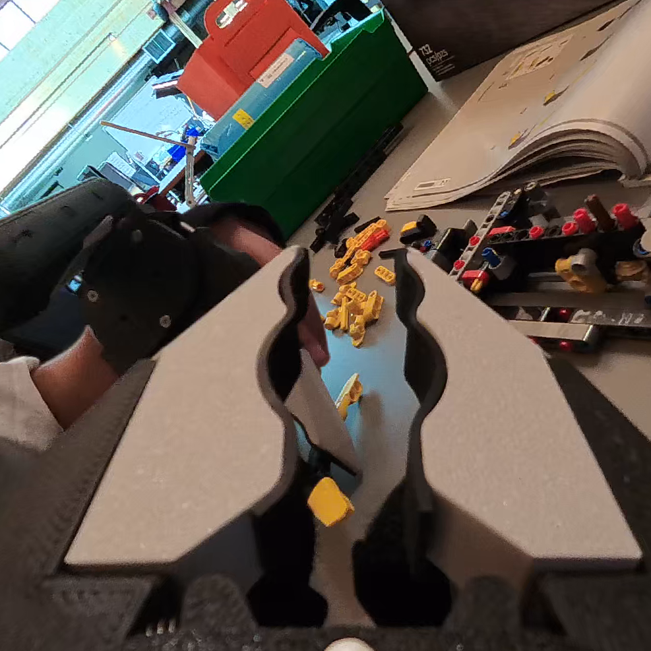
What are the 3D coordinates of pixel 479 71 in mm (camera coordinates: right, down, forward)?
(158, -260, 522)

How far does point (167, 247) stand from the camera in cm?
25.1

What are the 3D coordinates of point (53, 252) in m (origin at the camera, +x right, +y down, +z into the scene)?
(-0.101, -0.028, 0.204)

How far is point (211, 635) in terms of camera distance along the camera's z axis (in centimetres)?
5.5

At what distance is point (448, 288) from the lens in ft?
0.369

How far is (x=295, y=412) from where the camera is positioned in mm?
246

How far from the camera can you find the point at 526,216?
0.877ft

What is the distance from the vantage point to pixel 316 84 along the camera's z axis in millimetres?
566

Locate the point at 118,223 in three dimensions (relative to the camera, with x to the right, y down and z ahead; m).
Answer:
(-0.097, -0.049, 0.257)

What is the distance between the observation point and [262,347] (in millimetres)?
97

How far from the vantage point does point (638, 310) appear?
18.6 cm

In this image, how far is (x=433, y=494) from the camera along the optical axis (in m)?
0.071
